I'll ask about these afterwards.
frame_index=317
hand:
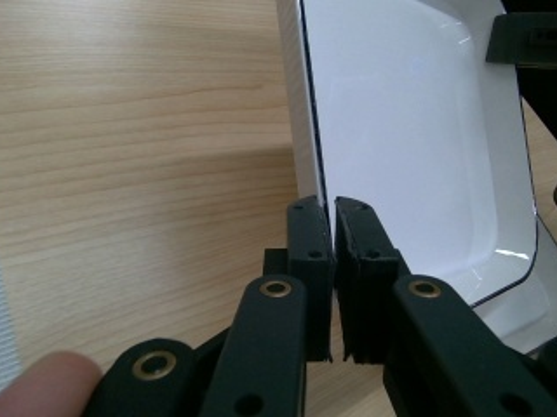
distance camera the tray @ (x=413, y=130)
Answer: 7.0 inches
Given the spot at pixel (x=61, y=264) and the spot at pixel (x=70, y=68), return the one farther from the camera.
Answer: The spot at pixel (x=70, y=68)
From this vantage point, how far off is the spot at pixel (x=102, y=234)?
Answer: 5.8 inches
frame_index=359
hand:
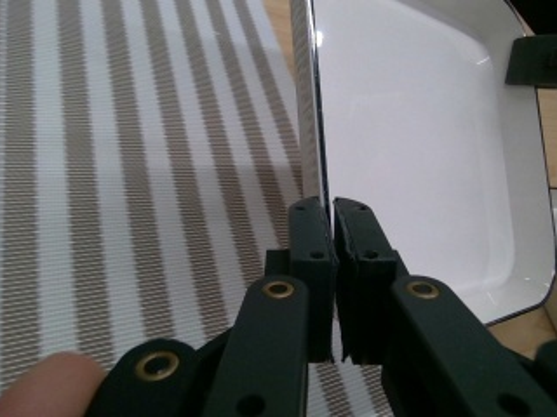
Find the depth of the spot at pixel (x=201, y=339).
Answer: 6.1 inches
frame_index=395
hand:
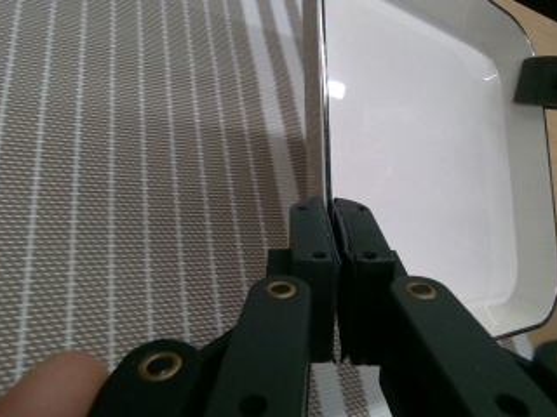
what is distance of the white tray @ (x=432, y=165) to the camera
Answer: 7.0 inches
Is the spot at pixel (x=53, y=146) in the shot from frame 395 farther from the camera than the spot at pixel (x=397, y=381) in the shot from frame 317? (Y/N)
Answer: Y
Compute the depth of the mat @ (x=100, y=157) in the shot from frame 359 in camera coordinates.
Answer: 7.0 inches
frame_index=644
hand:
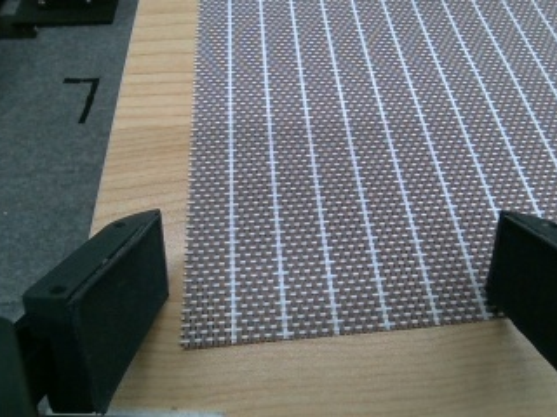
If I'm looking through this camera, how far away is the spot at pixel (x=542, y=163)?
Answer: 4.5 inches
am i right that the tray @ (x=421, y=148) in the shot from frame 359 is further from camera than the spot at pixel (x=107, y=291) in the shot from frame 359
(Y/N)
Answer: Y
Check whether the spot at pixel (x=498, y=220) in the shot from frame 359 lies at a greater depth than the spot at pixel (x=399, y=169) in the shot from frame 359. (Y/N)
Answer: Y
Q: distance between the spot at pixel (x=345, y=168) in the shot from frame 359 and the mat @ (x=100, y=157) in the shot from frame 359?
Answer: 4.4 inches
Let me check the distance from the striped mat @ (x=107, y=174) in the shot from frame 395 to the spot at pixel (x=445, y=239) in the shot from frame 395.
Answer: 5.9 inches
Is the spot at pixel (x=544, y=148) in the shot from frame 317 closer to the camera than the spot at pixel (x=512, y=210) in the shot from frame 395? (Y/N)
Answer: N
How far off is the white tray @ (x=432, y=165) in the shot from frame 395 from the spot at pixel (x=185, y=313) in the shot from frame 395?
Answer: 5.1 inches
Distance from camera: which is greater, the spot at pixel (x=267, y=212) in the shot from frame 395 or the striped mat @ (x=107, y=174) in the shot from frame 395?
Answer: The spot at pixel (x=267, y=212) in the shot from frame 395
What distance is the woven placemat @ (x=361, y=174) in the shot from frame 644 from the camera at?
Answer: 4.5 inches
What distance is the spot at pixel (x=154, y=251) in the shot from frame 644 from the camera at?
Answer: 3.3 inches
